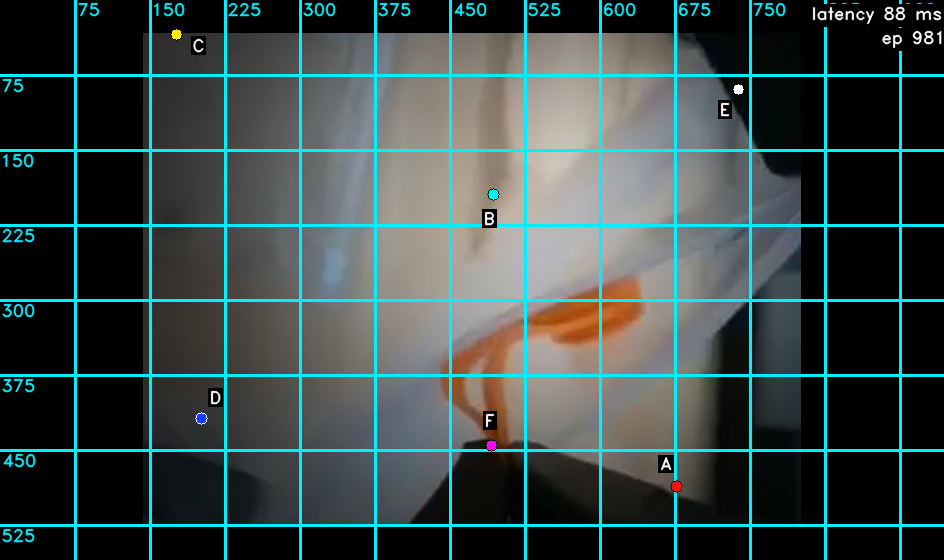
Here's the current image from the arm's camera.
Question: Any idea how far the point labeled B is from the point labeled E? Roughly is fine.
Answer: 9 inches

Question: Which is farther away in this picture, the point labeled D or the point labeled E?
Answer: the point labeled D

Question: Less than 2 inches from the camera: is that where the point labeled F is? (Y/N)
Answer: N

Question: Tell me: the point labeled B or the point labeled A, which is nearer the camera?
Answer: the point labeled B

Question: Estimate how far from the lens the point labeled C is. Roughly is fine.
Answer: 11 inches

